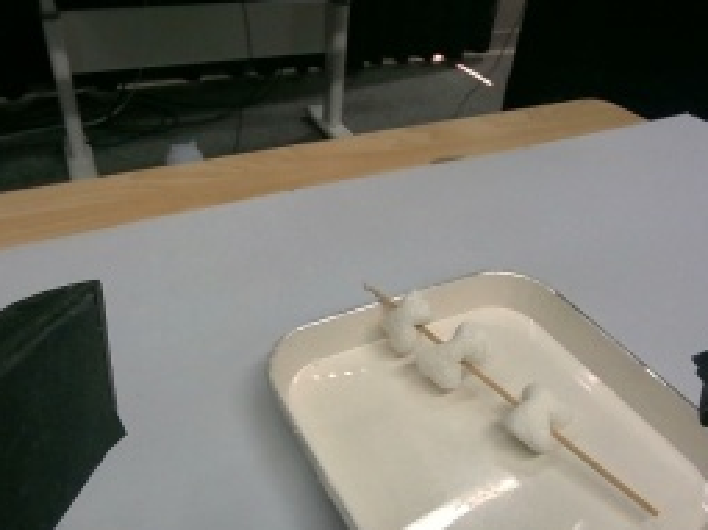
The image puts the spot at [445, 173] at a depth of 42.7 cm.
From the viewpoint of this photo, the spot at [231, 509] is 21.0 cm away.
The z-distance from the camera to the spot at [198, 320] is 28.7 cm.
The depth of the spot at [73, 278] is 30.5 cm.
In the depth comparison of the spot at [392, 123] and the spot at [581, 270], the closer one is the spot at [581, 270].
